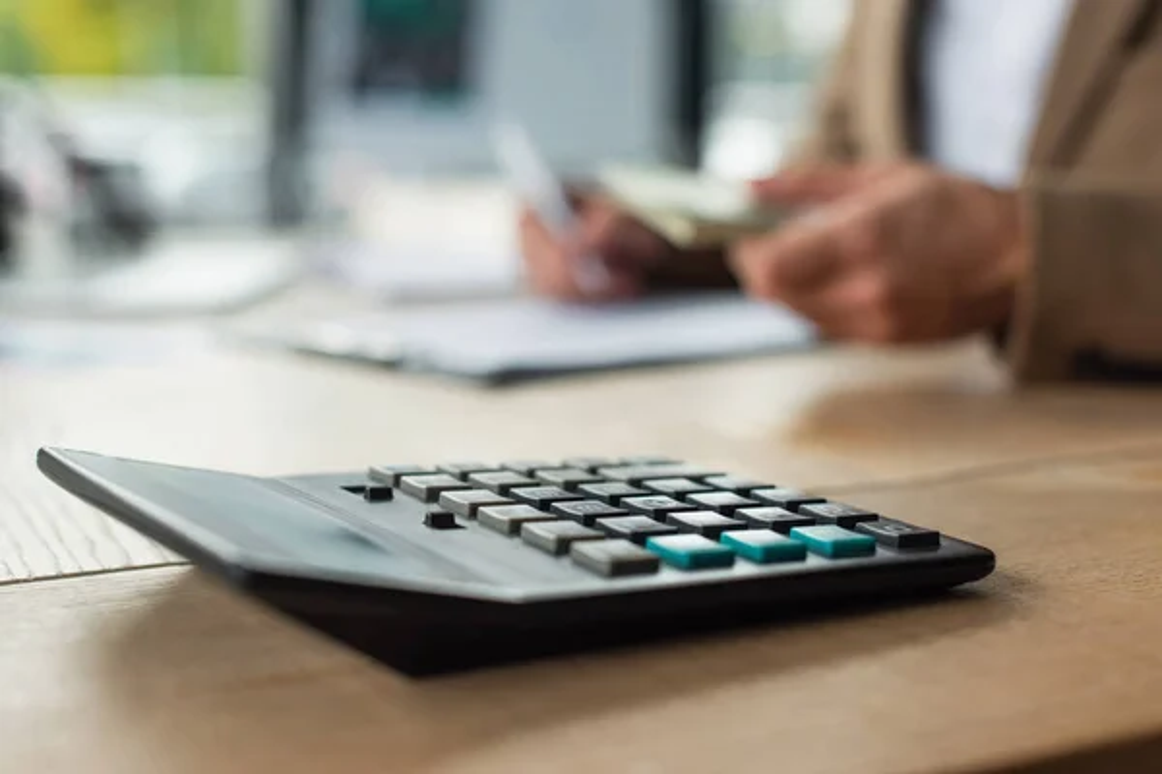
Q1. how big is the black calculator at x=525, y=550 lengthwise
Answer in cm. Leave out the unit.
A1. 20.3

